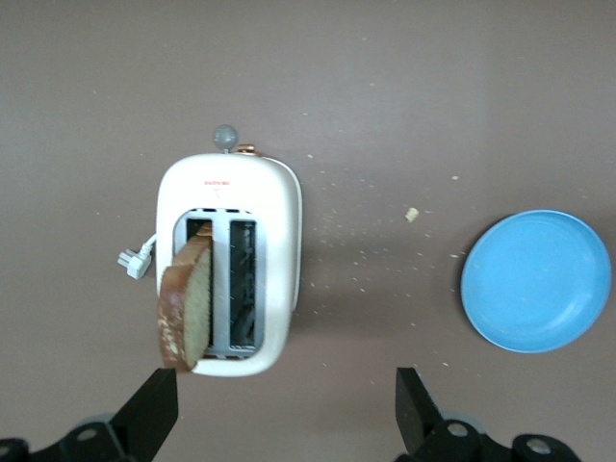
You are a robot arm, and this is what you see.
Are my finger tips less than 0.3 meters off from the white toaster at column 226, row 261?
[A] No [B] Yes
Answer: B
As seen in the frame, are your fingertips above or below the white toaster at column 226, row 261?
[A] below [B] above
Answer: A
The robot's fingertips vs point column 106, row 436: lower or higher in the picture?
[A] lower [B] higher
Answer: B
